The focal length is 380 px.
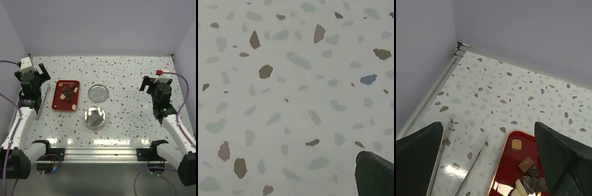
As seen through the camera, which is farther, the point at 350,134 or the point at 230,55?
the point at 230,55

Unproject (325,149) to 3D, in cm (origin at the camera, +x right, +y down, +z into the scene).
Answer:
(2.8, 5.1, 37.0)

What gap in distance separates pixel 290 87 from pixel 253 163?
0.303ft

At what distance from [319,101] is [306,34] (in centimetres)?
8.8

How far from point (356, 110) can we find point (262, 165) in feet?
0.37

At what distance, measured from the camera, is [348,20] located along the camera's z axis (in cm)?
45.2

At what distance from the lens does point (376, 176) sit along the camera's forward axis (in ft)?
0.42

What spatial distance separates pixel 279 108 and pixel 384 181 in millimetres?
272

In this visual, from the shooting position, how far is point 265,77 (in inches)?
16.01

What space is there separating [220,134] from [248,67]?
0.08 m

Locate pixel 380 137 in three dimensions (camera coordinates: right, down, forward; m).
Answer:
(0.082, 0.039, 0.380)

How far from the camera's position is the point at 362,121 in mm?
388

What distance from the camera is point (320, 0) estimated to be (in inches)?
18.34

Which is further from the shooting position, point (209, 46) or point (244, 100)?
point (209, 46)

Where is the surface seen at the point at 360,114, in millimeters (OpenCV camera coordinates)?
(64, 17, 391)

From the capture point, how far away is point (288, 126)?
38.0 cm

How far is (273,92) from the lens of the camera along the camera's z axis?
1.304 feet

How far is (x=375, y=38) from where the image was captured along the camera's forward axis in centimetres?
44.1

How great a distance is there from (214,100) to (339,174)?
0.483 ft

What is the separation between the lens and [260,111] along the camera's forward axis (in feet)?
1.26
